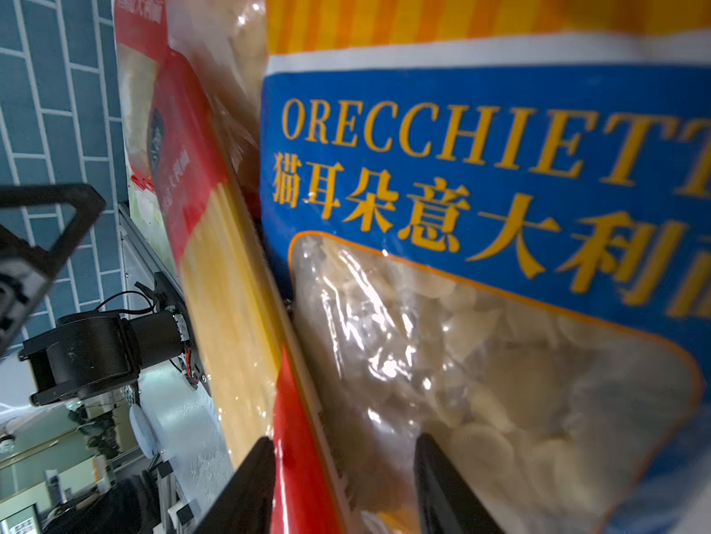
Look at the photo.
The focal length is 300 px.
Q1. what is distance of point [626, 292] to the camera
No need to be exact.
A1. About 6cm

Q2. Camera distance of point [413, 286]? No need to be exact.
A2. About 8cm

Q3. I want to know how far point [316, 459] is from the camera. No need to be exact.
A3. About 9cm

Q4. 4.3cm — is point [417, 101] closer than that to the camera? True or false?
A4. False

